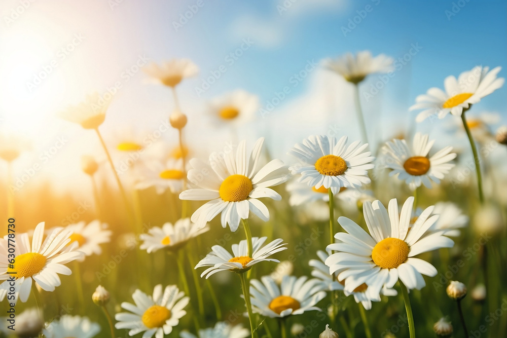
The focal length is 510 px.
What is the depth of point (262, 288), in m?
0.249
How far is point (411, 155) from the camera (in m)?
0.265
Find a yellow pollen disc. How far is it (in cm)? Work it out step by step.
Location: (27, 264)
Edge pixels: (8, 272), (45, 257)
Size in the image = √((45 − 8)² + (272 − 257)²) = 40 px
Actual size ≈ 1.7 cm
Distance from the camera = focal length × actual size ÷ size in the image = 510 × 1.7 ÷ 40 = 21.7 cm
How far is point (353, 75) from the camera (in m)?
0.332
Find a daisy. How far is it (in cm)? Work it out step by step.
Location: (385, 248)
Edge pixels: (326, 264), (442, 232)
Size in the image = √((442 − 326)² + (264 − 232)²) = 120 px
Actual size ≈ 4.4 cm
Distance from the camera = focal length × actual size ÷ size in the image = 510 × 4.4 ÷ 120 = 18.7 cm
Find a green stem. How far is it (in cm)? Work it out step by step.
Location: (474, 157)
Edge pixels: (464, 109), (483, 202)
Size in the image = √((483 − 464)² + (202 − 109)²) = 95 px
Actual size ≈ 4.6 cm
Distance from the camera = focal length × actual size ÷ size in the image = 510 × 4.6 ÷ 95 = 24.7 cm
